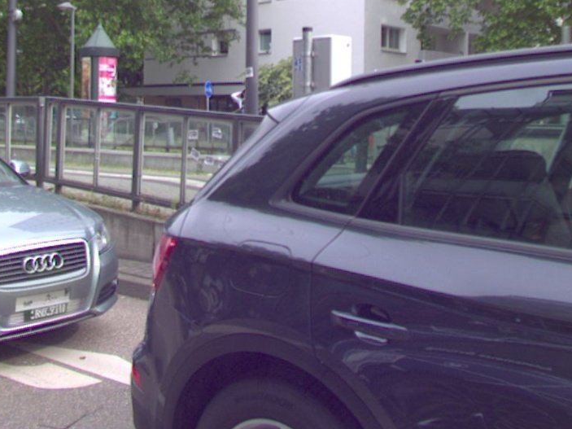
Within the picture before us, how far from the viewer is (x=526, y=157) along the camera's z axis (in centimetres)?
217

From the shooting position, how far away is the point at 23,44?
40989mm

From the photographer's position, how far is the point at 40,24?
45.3 m

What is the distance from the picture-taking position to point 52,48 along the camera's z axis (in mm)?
49596

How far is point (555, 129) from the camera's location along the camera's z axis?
1.97 meters

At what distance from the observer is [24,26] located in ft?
149

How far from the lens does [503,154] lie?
2.16m

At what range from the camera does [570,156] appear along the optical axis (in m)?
1.83
